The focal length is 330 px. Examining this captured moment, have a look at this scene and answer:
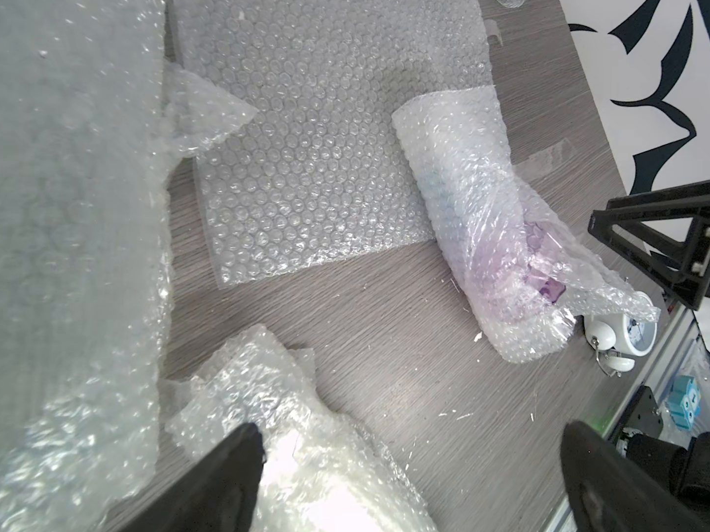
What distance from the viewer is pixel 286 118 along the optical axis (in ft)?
0.88

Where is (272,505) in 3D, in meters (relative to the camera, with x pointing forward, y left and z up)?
(0.196, 0.043, -0.124)

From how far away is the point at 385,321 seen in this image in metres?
0.29

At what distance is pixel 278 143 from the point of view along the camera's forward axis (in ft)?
0.87

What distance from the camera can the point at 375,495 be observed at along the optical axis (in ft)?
0.70

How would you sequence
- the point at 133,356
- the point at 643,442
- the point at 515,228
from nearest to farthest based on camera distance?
the point at 133,356 < the point at 515,228 < the point at 643,442

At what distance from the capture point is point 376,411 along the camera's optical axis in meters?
0.28

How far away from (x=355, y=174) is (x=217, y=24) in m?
0.14

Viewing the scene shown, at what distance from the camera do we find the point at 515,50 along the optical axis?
391 mm

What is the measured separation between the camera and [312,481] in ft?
0.66

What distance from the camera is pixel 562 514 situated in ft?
1.14

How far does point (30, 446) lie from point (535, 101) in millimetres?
507

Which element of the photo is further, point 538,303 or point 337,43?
point 337,43

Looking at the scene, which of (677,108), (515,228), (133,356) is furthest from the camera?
(677,108)

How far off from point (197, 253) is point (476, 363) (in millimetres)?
261

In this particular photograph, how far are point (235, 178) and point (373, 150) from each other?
117 mm

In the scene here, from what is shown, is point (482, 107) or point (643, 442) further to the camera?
point (643, 442)

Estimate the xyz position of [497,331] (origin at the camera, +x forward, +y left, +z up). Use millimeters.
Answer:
(288, -132, -56)

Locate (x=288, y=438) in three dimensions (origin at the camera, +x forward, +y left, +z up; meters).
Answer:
(0.199, 0.035, -0.091)

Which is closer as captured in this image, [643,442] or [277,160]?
[277,160]

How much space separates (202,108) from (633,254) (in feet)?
0.92

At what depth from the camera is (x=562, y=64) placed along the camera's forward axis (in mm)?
433

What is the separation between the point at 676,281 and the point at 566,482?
6.59 inches
